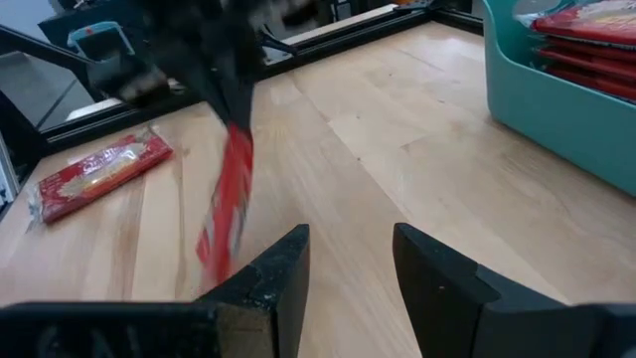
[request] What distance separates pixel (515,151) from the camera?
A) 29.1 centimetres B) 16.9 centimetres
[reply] A)
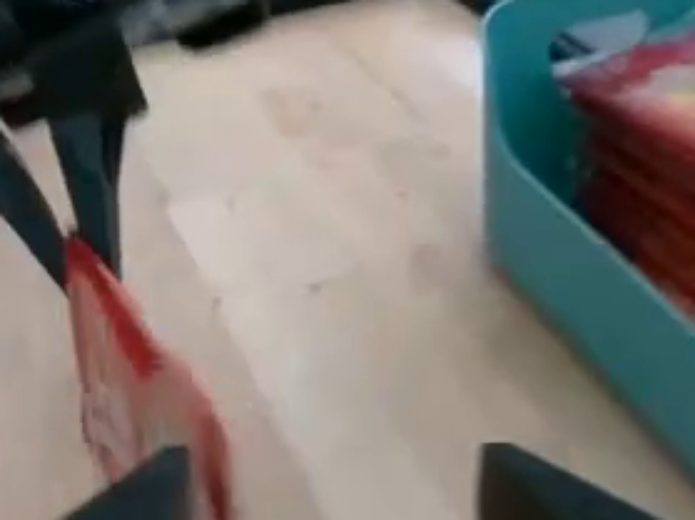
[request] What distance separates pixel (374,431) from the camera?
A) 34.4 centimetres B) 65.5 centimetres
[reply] A)
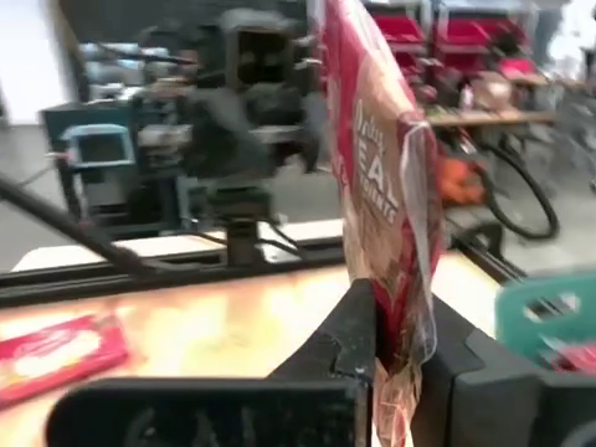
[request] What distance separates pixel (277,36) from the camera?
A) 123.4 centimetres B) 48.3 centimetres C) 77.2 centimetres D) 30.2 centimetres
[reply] D)
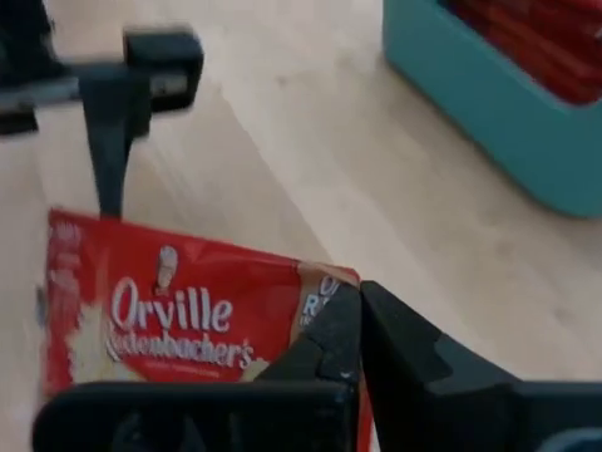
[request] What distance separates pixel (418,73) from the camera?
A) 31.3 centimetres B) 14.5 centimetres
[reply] A)
